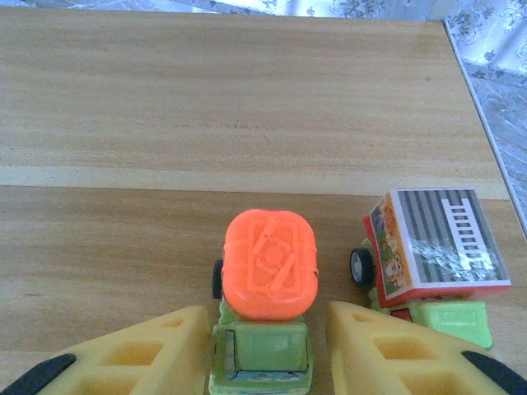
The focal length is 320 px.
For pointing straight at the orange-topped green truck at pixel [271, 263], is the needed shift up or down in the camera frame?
up
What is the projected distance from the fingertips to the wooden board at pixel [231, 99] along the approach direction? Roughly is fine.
9 centimeters
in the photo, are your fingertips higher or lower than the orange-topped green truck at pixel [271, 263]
lower
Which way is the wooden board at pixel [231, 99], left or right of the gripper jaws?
left
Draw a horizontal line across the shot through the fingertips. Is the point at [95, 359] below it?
yes
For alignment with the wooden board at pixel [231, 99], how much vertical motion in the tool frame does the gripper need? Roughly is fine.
5 centimeters up
